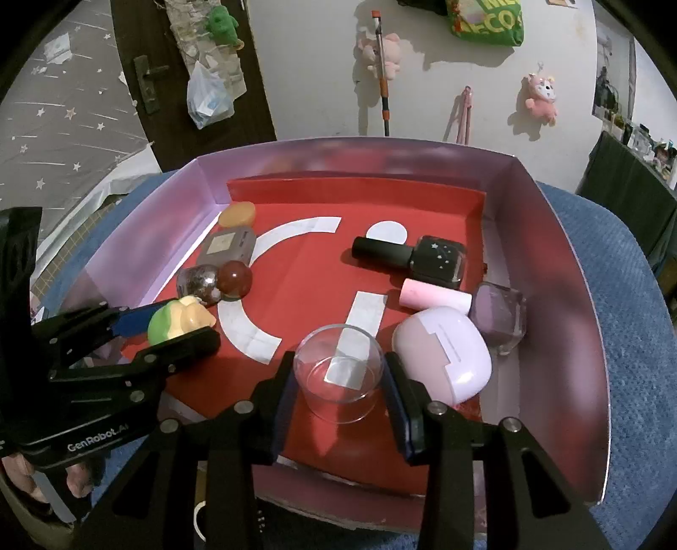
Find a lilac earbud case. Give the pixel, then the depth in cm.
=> (442, 353), 10.9 centimetres
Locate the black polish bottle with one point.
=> (413, 256)
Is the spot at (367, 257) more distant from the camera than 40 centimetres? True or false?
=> False.
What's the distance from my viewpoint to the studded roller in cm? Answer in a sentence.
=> I don't see any studded roller in this image.
